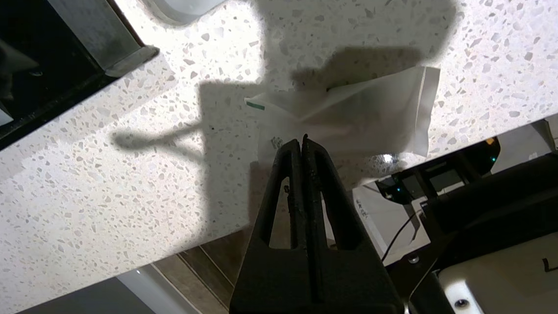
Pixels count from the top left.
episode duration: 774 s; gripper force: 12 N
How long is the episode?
774 s
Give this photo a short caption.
A black gripper reaches over a pale translucent packet on a speckled countertop.
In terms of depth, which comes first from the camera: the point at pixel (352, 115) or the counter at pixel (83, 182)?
the point at pixel (352, 115)
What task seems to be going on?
Picking up a pale, flimsy packet
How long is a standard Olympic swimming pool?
50 metres
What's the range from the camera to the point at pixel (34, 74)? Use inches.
about 6.9in
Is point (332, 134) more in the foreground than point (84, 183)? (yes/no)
yes
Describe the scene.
A black gripper points at a whitish, translucent packet or wrapper lying on a pale speckled counter. Dark shadows fall across the surface, and a glossy black object sits in the upper left corner. Black and white robotic equipment with a cable is visible at the lower right.
